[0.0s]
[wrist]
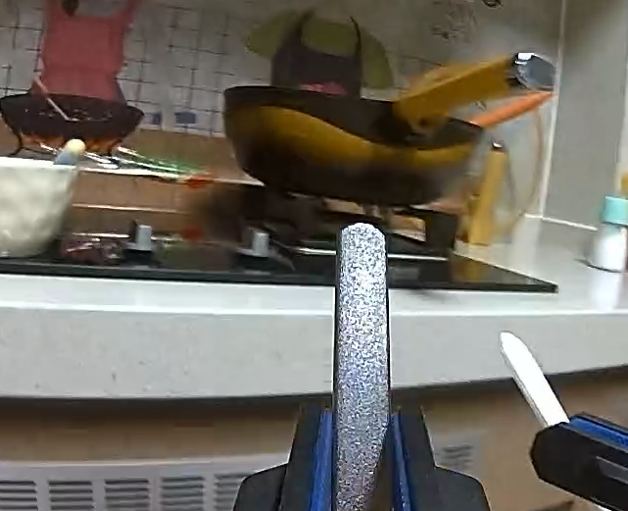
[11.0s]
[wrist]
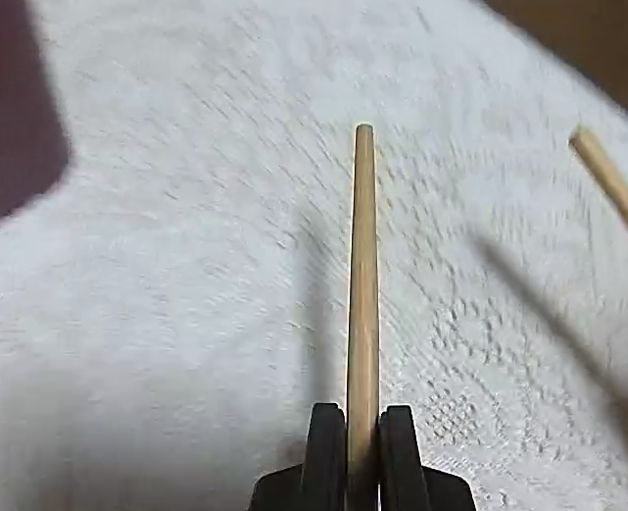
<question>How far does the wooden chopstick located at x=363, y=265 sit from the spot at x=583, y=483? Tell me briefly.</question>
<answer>About 8.6 cm apart.</answer>
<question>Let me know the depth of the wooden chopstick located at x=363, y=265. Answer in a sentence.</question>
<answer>I'd estimate 14.4 cm.</answer>
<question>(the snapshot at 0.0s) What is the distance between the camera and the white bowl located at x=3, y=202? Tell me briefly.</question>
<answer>Close to 36.5 cm.</answer>
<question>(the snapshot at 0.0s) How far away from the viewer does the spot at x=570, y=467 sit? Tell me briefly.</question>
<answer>15.4 cm from the camera.</answer>
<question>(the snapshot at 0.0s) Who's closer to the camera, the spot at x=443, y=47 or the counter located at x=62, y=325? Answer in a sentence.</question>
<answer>The counter located at x=62, y=325 is closer to the camera.</answer>
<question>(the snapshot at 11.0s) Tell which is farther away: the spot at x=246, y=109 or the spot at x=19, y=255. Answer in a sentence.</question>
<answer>The spot at x=246, y=109 sits farther back.</answer>
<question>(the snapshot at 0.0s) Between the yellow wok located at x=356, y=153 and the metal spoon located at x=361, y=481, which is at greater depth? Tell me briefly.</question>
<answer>the yellow wok</answer>
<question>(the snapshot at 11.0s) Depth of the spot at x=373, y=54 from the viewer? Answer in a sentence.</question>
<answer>The depth is 23.7 cm.</answer>
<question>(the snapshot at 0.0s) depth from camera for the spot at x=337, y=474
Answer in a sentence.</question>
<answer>It's about 11.6 cm away.</answer>
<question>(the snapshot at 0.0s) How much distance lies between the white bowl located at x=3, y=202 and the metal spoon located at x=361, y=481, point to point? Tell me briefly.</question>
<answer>Close to 34.1 cm.</answer>
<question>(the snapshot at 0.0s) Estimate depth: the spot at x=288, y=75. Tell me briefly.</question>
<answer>Roughly 95.3 cm.</answer>
